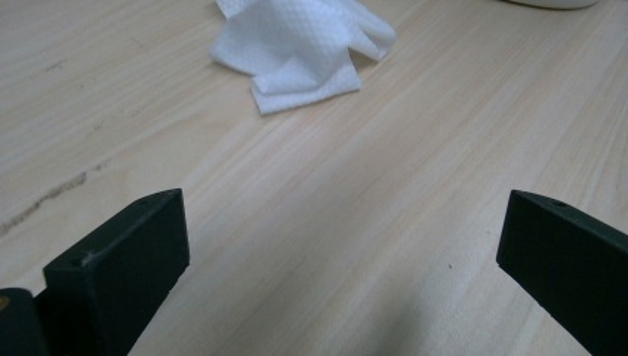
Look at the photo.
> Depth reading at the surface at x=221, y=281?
~130mm.
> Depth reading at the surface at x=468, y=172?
~159mm.
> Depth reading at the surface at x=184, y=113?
~172mm.
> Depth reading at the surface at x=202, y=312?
~124mm.
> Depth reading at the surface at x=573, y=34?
~217mm.
